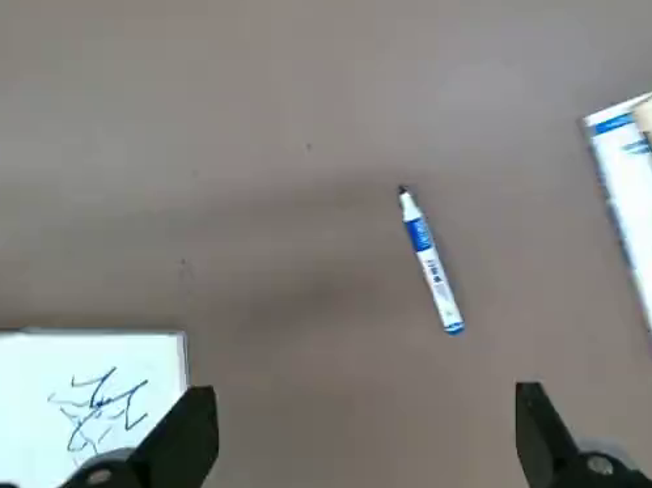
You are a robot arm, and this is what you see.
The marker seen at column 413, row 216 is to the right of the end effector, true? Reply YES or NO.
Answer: YES
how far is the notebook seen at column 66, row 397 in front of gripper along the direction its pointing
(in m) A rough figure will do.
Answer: about 0.29 m
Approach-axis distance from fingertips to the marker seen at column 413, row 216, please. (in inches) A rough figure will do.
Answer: about 11 in
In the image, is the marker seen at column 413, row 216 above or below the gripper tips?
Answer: above
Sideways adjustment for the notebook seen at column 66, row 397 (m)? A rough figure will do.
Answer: left 0.30 m
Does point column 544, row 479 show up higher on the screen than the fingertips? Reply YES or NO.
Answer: NO
